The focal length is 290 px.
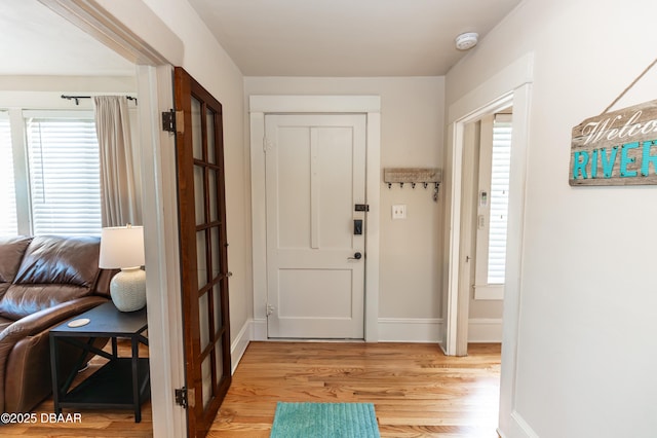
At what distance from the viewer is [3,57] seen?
2234 millimetres

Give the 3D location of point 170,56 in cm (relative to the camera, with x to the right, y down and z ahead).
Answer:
(-72, -74, 132)

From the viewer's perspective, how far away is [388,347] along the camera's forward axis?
260 cm

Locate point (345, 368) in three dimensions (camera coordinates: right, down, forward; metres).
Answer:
(0.13, 1.18, 2.28)

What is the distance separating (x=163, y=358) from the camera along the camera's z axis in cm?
142

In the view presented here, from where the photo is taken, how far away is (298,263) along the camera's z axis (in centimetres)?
265

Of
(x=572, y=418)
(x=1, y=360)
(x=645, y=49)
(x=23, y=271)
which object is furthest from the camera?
(x=23, y=271)

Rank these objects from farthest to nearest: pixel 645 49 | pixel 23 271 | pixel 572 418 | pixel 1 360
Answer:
pixel 23 271 > pixel 1 360 > pixel 572 418 > pixel 645 49

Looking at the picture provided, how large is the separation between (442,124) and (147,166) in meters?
2.28

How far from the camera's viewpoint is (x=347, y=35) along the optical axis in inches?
72.1

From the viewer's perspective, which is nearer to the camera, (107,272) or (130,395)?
(130,395)

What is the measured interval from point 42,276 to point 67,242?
0.99 ft

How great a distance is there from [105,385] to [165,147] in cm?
170

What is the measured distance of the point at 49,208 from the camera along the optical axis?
107 inches

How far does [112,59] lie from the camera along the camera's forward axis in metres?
2.26

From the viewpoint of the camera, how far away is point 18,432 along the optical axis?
5.38ft

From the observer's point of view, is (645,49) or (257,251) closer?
(645,49)

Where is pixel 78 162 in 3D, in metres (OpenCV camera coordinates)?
(-2.33, -0.52, 2.69)

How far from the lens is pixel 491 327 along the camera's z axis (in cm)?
265

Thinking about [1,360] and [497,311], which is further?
[497,311]

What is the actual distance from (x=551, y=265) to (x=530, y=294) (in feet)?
0.72

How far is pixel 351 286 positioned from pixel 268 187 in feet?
3.86

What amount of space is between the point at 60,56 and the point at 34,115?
817 millimetres
